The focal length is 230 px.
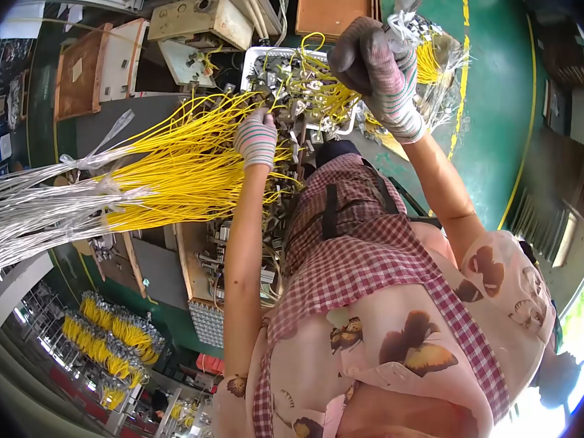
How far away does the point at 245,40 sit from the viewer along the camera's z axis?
78.6cm

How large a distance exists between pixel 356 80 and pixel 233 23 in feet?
2.721

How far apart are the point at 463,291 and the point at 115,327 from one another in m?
3.749

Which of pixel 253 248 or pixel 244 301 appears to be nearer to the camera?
pixel 244 301

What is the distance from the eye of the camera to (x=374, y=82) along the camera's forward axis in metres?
0.145

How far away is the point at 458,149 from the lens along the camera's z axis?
115.3 centimetres

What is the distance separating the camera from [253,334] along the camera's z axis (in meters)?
0.287

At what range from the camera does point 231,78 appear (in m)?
1.193

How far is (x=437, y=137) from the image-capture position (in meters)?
1.128

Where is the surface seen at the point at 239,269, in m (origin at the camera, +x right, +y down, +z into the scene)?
(-0.085, 0.084, 0.358)

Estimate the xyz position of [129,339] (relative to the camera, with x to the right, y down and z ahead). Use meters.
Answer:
(-2.213, 1.678, 2.152)

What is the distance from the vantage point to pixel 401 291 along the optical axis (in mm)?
195

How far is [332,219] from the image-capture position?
1.433ft

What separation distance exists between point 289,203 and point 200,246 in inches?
14.71

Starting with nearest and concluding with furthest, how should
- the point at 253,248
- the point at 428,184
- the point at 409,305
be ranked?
the point at 409,305
the point at 428,184
the point at 253,248

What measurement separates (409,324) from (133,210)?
1.482 ft

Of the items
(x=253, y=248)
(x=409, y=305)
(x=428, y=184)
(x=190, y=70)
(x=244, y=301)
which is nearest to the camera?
(x=409, y=305)

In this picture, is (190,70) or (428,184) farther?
(190,70)

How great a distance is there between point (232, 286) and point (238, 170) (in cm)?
23.4

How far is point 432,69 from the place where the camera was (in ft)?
2.716

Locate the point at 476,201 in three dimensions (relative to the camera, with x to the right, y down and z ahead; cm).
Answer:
(145.3, -12.4, 131.9)

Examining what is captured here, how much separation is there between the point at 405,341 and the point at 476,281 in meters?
0.104
